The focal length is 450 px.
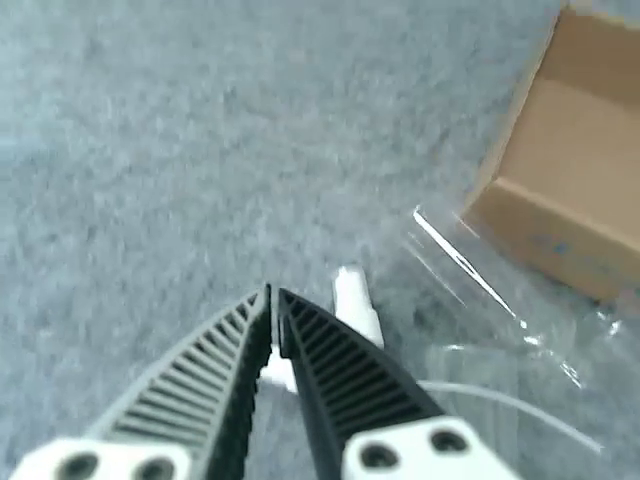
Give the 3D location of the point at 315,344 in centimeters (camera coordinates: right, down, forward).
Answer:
(-0.1, 2.3, 10.2)

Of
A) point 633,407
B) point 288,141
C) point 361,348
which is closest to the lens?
point 361,348

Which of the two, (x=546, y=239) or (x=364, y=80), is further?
(x=364, y=80)

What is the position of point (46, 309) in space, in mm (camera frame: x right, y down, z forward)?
(-141, 34, 234)

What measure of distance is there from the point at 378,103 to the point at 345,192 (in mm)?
83

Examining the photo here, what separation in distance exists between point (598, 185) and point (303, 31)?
245 mm

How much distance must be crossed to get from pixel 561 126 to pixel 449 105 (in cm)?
7.5

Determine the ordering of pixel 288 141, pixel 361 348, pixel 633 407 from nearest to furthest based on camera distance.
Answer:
pixel 361 348
pixel 633 407
pixel 288 141

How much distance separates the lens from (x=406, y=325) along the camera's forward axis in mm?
238

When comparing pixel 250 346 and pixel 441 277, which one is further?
pixel 441 277

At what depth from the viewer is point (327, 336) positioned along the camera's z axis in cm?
10.4

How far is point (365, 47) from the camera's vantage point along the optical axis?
0.352 m

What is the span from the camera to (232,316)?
114mm

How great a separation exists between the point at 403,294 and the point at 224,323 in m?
0.153

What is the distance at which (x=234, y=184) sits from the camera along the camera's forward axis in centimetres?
28.2

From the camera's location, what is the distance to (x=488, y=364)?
22.4 centimetres

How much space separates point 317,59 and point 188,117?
0.109m

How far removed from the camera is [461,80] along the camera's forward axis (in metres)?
0.340

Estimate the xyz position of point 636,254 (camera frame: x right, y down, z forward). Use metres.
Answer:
(0.148, 0.005, 0.210)

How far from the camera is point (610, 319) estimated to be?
23.1 centimetres

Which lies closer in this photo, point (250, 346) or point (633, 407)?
point (250, 346)

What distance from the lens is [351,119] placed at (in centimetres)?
31.1

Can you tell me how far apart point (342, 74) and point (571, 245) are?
0.652 ft
